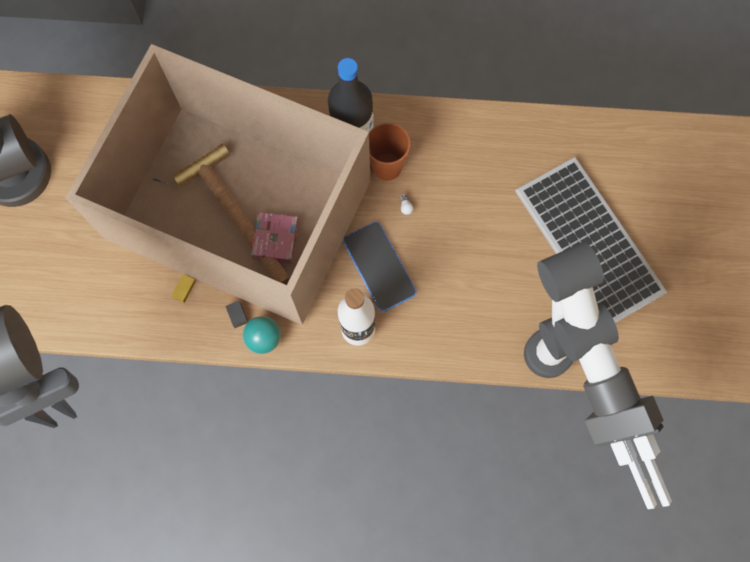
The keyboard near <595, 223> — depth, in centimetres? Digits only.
167
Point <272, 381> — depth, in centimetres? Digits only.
238
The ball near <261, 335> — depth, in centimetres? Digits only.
157
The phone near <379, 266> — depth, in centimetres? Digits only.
166
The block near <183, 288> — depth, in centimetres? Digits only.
164
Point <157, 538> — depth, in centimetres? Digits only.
228
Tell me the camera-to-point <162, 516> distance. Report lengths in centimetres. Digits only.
229
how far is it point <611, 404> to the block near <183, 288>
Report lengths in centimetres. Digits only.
77
